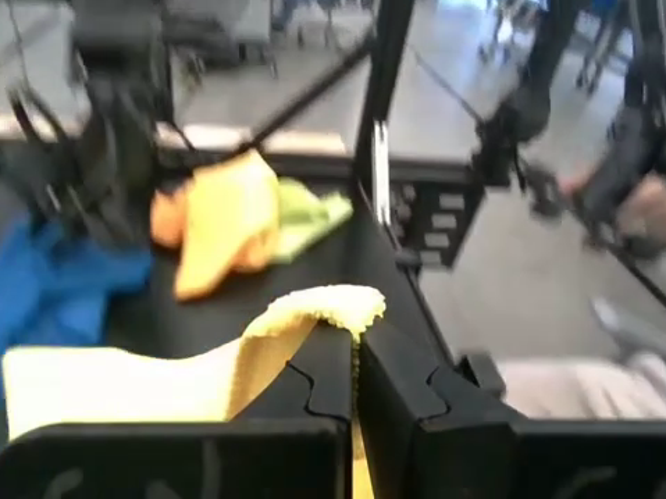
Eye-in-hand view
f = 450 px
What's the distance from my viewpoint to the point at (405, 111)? 139.4 in.
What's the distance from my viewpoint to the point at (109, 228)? 16.3 in.
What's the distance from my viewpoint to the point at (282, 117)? 27.4 in.
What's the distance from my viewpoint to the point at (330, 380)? 2.7 in.
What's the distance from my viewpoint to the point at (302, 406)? 2.4 in.
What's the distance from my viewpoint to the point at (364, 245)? 25.2 in.
